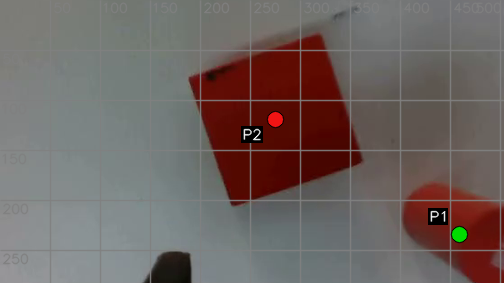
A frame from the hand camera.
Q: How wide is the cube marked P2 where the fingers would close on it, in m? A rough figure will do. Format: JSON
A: {"answer_m": 0.05}
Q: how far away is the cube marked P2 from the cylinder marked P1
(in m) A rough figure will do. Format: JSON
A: {"answer_m": 0.07}
